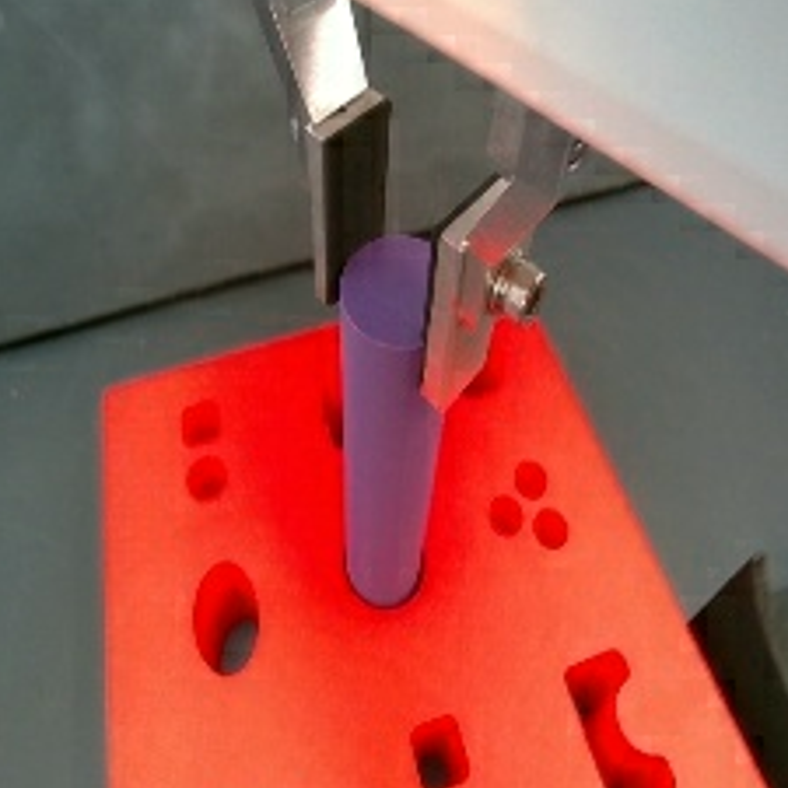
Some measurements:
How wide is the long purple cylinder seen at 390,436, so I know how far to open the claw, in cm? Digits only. 2.8
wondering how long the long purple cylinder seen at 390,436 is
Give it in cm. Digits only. 11.9
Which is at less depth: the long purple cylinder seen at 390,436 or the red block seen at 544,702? long purple cylinder
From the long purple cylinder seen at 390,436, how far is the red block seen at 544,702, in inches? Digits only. 4.4
